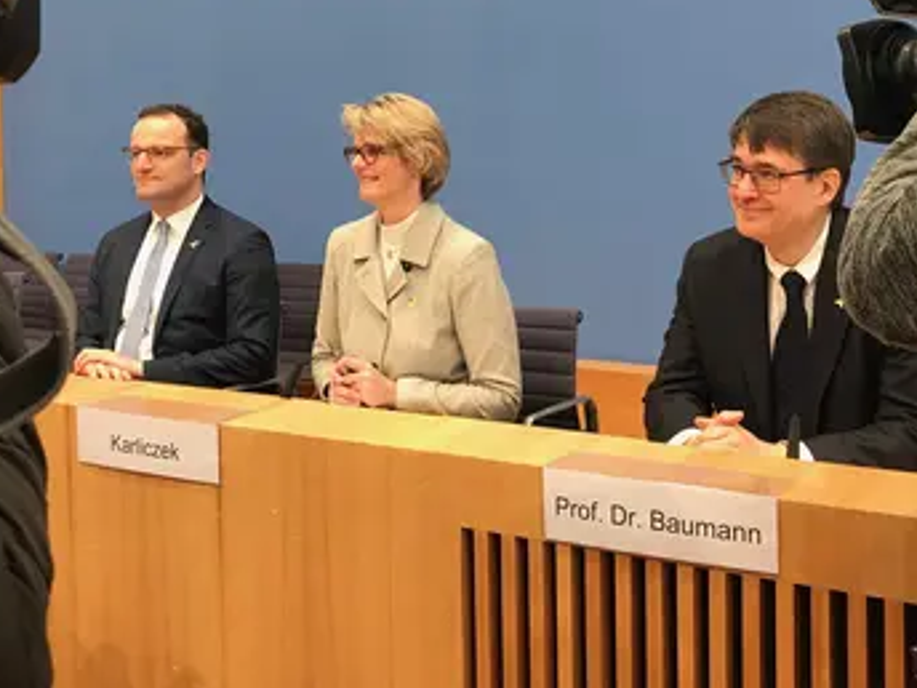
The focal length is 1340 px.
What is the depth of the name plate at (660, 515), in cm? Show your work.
Endpoints: (541, 491), (779, 529)
Real size ≈ 26.6 cm
Size in pixels = √((779 - 541)² + (529 - 491)²) = 241 px
Depth = focal length · real size / size in pixels = 1340 · 26.6 / 241 = 147.9 cm
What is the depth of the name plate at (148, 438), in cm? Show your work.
Endpoints: (76, 427), (220, 451)
Real size ≈ 20.7 cm
Size in pixels = √((220 - 76)² + (451 - 427)²) = 146 px
Depth = focal length · real size / size in pixels = 1340 · 20.7 / 146 = 190.0 cm
